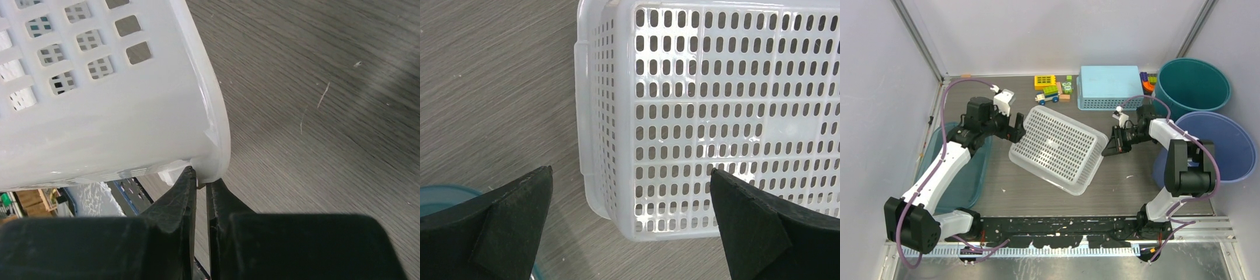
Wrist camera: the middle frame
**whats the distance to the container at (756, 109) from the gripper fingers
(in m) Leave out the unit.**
0.13

